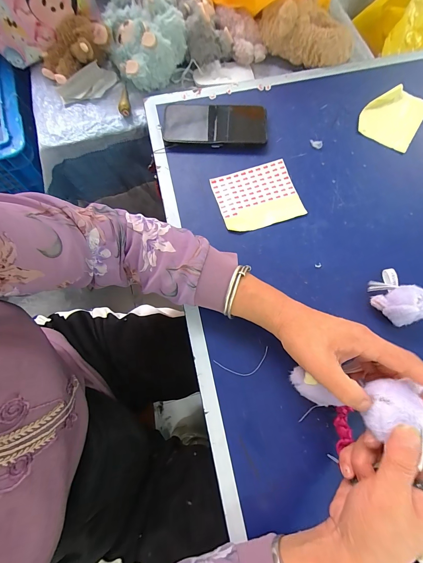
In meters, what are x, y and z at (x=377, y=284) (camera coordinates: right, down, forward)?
(0.217, 0.004, 0.349)

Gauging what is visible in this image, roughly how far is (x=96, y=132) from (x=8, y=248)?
33.4cm

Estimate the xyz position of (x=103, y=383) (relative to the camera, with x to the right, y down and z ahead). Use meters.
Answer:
(-0.167, 0.158, 0.413)

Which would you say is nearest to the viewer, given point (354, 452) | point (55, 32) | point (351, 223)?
point (354, 452)

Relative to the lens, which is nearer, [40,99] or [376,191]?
[376,191]

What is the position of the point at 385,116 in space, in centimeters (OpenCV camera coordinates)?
(29.1, -27.7, 44.6)

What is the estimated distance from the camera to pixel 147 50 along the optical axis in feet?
1.447

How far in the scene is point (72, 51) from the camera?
445 millimetres

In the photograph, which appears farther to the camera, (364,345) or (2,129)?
(2,129)

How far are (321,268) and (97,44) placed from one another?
0.540 m

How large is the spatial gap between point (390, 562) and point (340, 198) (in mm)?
401

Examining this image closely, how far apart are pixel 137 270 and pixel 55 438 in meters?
0.190

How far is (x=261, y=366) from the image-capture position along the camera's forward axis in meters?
0.336

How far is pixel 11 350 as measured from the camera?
24.0 cm

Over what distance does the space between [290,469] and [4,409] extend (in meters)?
0.294

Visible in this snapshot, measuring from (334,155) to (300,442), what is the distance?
42.2cm

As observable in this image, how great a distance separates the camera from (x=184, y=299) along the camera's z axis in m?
0.324

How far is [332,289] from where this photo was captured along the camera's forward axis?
365 mm

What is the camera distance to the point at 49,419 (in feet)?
0.858

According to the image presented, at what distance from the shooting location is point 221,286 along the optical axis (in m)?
0.308

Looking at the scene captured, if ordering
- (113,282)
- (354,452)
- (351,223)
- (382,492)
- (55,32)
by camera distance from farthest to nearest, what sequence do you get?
1. (55,32)
2. (351,223)
3. (113,282)
4. (354,452)
5. (382,492)

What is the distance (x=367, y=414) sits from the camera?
0.240 m

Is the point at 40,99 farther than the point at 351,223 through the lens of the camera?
Yes
